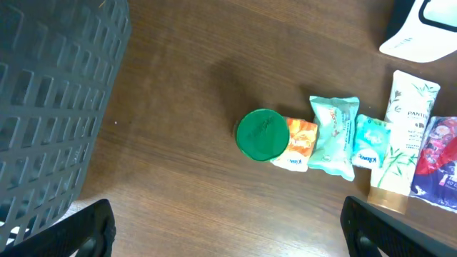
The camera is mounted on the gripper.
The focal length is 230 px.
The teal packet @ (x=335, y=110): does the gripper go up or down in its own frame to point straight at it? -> Down
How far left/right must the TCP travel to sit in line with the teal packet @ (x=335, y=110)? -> Right by 6.1 inches
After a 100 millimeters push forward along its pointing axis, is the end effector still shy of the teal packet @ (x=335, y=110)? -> Yes
